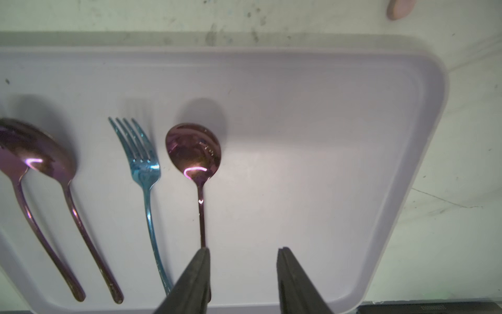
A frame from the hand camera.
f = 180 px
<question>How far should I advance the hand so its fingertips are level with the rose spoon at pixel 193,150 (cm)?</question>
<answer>5.7 centimeters along the approach axis.</answer>
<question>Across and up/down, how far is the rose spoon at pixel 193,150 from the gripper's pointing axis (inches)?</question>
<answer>Move the gripper 1.6 inches left and 1.3 inches up.</answer>
